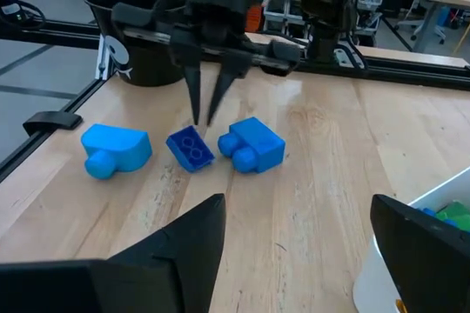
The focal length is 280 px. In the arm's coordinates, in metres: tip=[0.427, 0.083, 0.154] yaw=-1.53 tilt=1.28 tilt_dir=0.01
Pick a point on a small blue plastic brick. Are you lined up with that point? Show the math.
Small blue plastic brick: at (117, 146)
Where the gripper would land, going straight down: below the picture
Gap right in the picture ≈ -0.167 m
Gap up in the picture ≈ 0.164 m
Picture right, in the arm's axes = (cos(yaw), sin(yaw)) = (cos(-1.53), sin(-1.53)) = (0.041, -0.999)
Picture up, in the arm's axes = (-sin(yaw), cos(yaw)) = (0.999, 0.041)
Move = gap right × picture right + gap up × picture up = -0.167 × (0.041, -0.999) + 0.164 × (0.999, 0.041) = (0.157, 0.174) m
New position = tip + move = (0.427, 0.083) + (0.157, 0.174) = (0.584, 0.257) m
Distance to move = √(0.157² + 0.174²) = 0.234 m
Lined up (within 0.02 m)? 0.234 ≥ 0.02, so no
